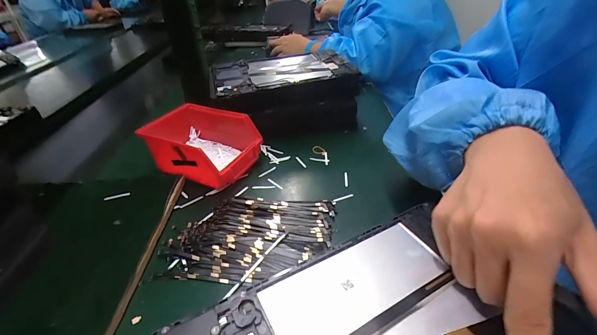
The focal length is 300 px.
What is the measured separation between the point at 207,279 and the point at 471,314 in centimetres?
23.0

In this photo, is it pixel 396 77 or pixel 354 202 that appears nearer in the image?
pixel 354 202

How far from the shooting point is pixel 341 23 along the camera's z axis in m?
0.855

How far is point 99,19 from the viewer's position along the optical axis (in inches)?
88.84

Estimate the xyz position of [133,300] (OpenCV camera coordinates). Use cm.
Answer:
(-15.5, 12.6, 27.9)

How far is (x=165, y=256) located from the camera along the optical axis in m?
0.321

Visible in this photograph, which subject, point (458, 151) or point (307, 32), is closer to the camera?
point (458, 151)

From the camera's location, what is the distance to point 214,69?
55.4 centimetres

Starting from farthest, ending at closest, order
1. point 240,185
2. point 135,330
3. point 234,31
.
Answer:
point 234,31
point 240,185
point 135,330

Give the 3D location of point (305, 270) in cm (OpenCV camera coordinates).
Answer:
(0.5, 7.5, 21.4)

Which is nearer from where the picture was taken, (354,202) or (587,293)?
(587,293)

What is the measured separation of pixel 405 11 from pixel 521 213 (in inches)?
25.70

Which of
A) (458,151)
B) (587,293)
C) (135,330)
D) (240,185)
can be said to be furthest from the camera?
(240,185)

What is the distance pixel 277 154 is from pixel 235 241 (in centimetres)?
19.5

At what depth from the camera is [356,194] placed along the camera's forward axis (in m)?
0.400

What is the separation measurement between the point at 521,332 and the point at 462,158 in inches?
4.67

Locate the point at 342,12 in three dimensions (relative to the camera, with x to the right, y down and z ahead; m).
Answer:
(0.126, -0.446, 0.854)

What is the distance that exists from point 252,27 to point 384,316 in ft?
4.211

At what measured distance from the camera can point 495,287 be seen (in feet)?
0.551

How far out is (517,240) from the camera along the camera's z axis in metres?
0.151

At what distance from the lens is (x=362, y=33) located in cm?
68.8

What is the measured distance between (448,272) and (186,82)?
83.4cm

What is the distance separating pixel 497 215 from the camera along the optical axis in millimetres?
162
